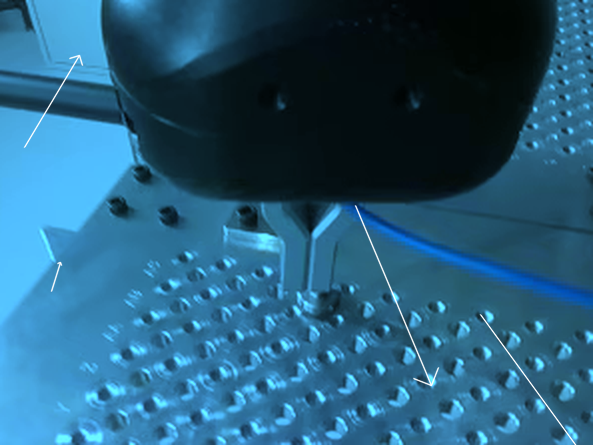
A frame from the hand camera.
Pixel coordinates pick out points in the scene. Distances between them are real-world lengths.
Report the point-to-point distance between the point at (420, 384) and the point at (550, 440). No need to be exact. about 5 centimetres
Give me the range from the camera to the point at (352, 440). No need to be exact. about 22 centimetres
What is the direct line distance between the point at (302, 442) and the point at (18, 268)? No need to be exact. about 122 centimetres
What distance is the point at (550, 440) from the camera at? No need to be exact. about 22 centimetres
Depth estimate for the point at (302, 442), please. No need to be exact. about 22 centimetres
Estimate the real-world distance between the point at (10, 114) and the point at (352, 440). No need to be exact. about 176 centimetres
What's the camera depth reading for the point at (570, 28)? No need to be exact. about 48 centimetres
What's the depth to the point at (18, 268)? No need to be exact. about 128 centimetres
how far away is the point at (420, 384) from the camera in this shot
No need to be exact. about 24 centimetres
